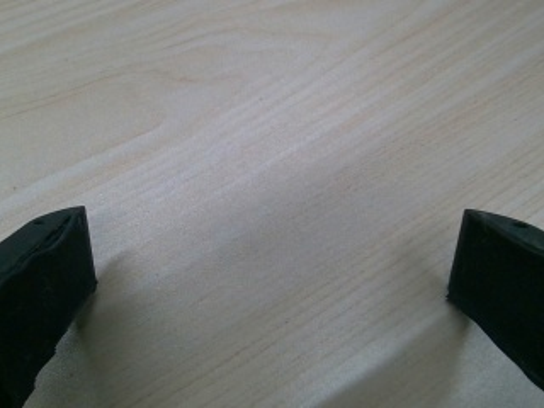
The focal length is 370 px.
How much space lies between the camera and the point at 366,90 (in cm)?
13.1

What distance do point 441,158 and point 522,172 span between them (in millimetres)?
24

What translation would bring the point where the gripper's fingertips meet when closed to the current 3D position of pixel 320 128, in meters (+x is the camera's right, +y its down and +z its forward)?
(0.017, -0.032, 0.009)

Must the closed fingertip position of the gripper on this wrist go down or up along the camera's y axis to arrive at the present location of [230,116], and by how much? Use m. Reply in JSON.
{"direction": "up", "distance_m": 0.037}

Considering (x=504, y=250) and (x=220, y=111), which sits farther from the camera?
(x=220, y=111)

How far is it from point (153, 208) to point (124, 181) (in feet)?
0.044

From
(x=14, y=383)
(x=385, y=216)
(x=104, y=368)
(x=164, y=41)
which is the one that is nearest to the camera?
(x=14, y=383)

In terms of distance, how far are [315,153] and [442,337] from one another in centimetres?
6.2

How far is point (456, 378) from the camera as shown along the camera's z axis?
93mm

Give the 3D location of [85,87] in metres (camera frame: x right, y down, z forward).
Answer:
(-0.065, -0.041, 0.123)

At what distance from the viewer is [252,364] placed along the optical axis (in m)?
0.091

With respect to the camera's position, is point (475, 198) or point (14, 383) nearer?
point (14, 383)

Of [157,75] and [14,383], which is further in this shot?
[157,75]

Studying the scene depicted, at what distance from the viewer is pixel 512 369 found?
95 millimetres

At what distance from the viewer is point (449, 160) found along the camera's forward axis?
121 mm

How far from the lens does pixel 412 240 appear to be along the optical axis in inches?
4.26

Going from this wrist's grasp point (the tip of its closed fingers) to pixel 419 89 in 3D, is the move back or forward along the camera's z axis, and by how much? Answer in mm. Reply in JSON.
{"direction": "forward", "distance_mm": 19}

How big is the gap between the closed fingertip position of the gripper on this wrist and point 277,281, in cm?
1.9

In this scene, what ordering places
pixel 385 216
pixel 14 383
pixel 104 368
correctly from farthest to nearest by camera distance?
pixel 385 216
pixel 104 368
pixel 14 383

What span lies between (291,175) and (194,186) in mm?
30

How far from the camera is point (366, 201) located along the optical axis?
0.369 ft

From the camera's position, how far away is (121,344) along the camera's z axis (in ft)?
0.294

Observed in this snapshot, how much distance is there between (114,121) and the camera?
0.386ft

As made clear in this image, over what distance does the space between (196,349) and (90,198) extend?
0.054 m

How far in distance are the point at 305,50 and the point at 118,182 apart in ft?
0.271

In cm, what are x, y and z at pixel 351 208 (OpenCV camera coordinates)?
(2.3, 0.1, 11.1)

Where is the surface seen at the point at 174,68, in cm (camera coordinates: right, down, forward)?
(-3.5, -4.8, 12.9)
